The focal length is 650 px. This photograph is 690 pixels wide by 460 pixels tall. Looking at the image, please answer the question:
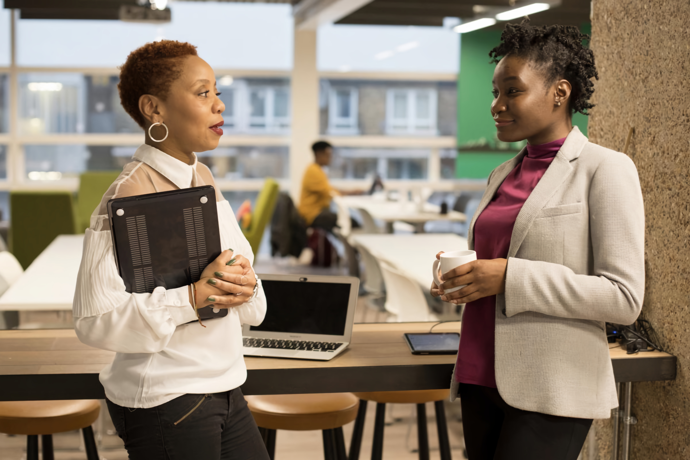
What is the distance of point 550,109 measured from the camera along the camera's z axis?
52.8 inches

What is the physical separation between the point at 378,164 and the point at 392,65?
145 centimetres

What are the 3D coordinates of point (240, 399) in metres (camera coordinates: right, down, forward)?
(-0.22, 0.36, 1.38)

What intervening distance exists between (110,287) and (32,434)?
3.60 feet

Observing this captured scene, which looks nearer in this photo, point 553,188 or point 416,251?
point 553,188

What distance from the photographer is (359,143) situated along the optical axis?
9.45m

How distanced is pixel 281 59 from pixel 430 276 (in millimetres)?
6671

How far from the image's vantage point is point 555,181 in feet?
4.33

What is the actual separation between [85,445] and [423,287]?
1.95 meters

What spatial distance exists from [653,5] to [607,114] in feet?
1.13

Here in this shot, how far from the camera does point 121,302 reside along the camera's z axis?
3.88 feet

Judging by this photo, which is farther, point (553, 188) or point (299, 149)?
point (299, 149)

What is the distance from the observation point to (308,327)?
1863 millimetres

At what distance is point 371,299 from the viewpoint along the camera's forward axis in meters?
4.02

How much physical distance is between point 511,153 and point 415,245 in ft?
18.5

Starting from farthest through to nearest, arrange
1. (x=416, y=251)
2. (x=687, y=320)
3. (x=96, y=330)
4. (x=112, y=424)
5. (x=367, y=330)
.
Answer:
1. (x=416, y=251)
2. (x=112, y=424)
3. (x=367, y=330)
4. (x=687, y=320)
5. (x=96, y=330)

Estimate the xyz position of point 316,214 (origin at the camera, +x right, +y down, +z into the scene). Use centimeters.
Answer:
(-32, -18, 751)

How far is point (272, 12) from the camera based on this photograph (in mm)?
9195

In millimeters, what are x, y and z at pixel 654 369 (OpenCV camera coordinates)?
(809, 363, 1710)

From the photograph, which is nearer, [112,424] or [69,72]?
[112,424]

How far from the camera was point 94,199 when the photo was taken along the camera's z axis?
693cm

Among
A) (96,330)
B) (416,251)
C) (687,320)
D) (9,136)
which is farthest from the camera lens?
(9,136)

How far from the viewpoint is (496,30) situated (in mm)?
9305
